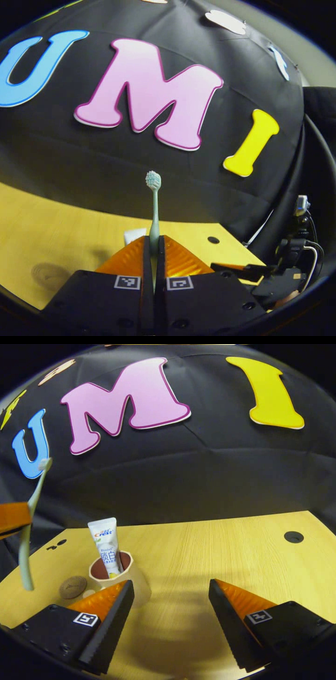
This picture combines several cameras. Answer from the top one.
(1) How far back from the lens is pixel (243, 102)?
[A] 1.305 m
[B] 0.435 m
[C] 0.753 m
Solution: [B]
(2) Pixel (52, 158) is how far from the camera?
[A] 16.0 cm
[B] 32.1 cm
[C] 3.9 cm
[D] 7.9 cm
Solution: [B]
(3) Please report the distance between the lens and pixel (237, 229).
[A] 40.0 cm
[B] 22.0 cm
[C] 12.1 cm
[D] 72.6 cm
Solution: [D]
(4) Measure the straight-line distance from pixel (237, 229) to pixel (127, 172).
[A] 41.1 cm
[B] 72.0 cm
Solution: [B]
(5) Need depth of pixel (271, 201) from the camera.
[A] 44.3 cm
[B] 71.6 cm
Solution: [B]
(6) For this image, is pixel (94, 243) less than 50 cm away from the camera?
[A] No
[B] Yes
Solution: [B]
